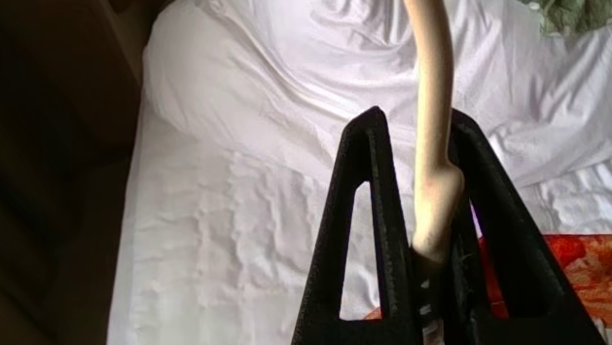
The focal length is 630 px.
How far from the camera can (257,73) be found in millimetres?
1106

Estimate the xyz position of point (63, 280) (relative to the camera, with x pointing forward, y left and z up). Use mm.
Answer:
(1912, 707, -313)

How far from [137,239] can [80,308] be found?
2.657 ft

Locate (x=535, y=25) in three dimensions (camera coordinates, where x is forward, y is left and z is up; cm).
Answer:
(88.1, -33.1, 21.2)

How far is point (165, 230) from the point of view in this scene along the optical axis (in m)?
1.110

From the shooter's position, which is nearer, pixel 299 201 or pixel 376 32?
pixel 376 32

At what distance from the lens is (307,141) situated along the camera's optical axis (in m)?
1.079

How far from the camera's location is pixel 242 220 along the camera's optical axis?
1085mm

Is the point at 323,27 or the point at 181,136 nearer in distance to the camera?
the point at 323,27

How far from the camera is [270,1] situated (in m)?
1.007

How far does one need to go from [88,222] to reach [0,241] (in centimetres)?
31.7

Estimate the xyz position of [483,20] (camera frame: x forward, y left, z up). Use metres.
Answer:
(0.887, -0.255, 0.219)

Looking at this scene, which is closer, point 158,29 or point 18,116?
point 158,29

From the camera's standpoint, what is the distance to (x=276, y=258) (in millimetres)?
1010

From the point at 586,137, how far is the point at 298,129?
467 mm

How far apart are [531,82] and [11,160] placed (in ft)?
5.100

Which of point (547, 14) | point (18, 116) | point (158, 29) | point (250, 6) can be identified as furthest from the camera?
point (18, 116)

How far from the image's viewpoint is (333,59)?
3.234 ft

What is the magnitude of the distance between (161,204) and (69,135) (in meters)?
1.137

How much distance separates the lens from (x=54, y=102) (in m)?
2.079

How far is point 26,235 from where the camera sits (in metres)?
1.895

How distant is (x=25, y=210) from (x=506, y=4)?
1.593 m

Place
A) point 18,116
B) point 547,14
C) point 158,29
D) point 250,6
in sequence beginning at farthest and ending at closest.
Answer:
1. point 18,116
2. point 158,29
3. point 250,6
4. point 547,14
